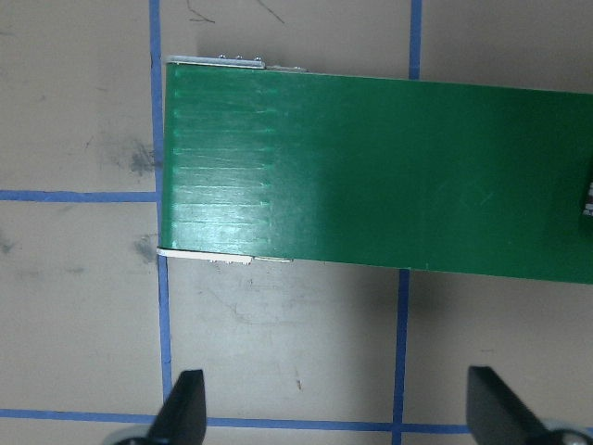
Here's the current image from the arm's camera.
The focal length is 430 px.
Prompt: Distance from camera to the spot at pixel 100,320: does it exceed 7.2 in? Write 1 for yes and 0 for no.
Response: 1

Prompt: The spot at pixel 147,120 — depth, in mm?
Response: approximately 414 mm

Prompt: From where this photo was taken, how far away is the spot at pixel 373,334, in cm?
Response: approximately 43.4 cm

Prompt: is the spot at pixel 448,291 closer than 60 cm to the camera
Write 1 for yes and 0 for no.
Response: 1

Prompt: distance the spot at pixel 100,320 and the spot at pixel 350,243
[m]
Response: approximately 0.278 m

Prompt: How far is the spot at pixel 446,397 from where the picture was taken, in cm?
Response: approximately 44.1 cm

